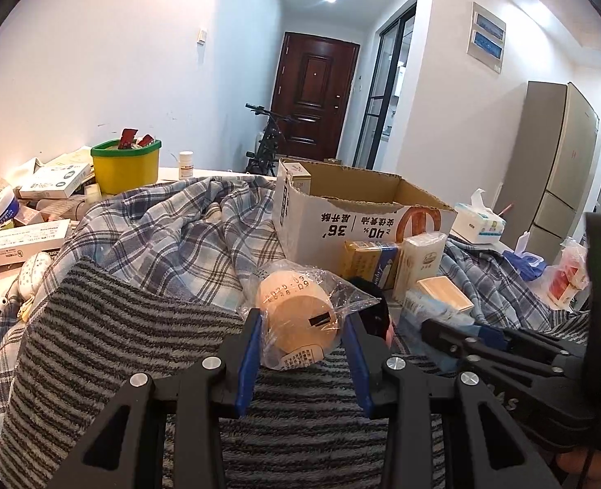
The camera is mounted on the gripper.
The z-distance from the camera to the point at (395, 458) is 1.5 inches.
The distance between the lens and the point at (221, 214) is 13.0 inches.
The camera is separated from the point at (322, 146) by 156.9 inches.
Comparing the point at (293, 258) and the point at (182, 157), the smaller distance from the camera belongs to the point at (293, 258).
